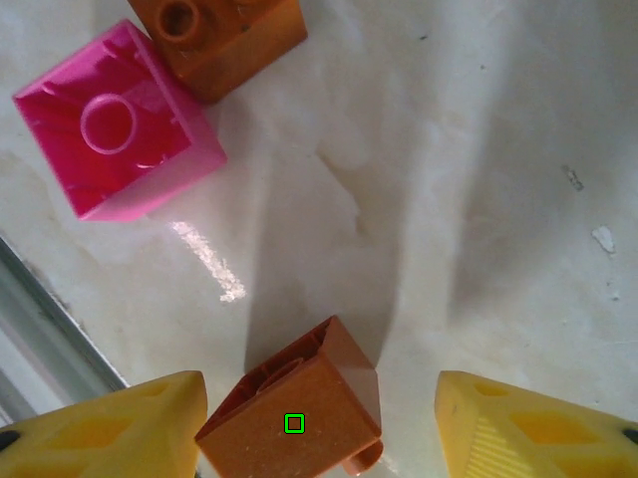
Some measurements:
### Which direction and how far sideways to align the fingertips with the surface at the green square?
0.005 m left.

